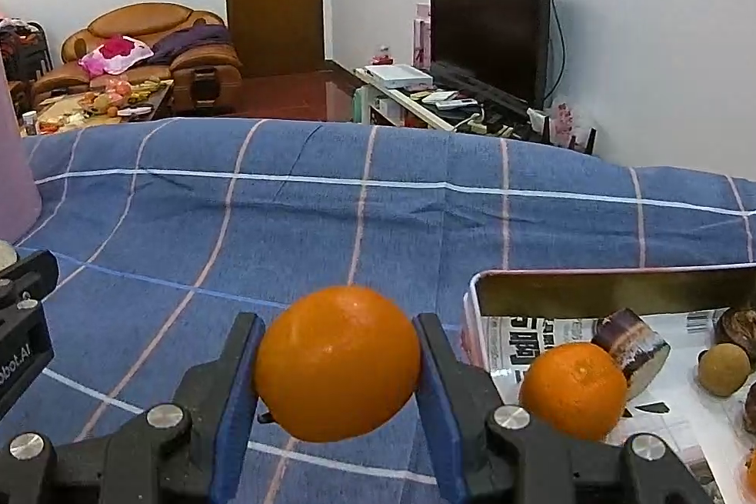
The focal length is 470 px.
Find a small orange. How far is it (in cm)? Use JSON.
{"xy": [338, 363], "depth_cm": 9.5}
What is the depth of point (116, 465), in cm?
6.2
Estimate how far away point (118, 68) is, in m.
2.923
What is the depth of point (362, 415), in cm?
9.5
